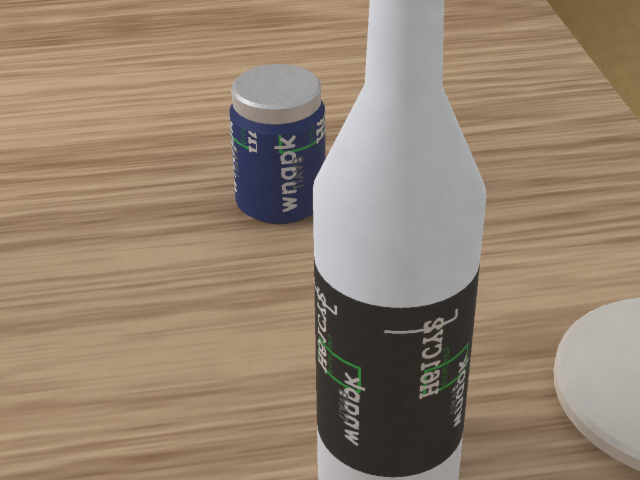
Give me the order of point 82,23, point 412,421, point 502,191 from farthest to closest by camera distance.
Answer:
1. point 82,23
2. point 502,191
3. point 412,421

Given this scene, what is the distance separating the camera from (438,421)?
52.5cm

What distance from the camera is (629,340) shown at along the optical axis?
2.148 ft

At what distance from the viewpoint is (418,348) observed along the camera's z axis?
19.25 inches

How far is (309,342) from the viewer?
67.7cm

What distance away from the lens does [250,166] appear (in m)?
0.745

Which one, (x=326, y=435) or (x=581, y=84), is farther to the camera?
(x=581, y=84)

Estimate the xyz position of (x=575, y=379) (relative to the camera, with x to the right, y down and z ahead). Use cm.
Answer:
(14.7, 8.0, 62.9)

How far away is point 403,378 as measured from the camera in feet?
1.637

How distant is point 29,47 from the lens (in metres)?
0.995

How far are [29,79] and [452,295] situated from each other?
584 mm

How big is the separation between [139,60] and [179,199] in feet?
0.731

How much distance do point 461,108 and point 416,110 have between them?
0.471m

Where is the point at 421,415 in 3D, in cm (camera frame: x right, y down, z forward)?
(4.8, 8.3, 51.6)

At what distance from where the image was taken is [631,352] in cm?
64.6

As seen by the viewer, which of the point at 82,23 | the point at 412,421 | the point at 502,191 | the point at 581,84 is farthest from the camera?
the point at 82,23

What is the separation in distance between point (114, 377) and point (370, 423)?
199 mm

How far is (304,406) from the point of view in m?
0.634

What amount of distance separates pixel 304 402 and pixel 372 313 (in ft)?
0.568

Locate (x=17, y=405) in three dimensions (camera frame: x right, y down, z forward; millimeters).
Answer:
(-176, 96, 637)

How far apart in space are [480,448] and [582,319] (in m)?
0.117
